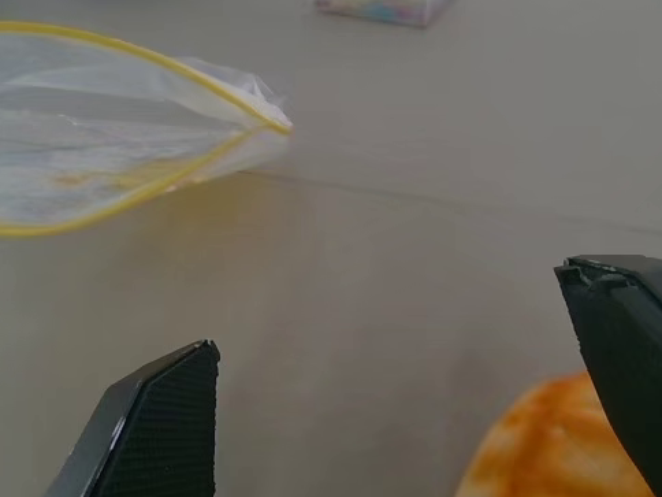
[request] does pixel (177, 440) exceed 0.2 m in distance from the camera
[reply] no
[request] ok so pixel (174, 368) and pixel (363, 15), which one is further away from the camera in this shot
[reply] pixel (363, 15)
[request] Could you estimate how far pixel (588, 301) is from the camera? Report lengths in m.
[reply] 0.085
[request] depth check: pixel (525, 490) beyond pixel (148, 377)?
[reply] yes
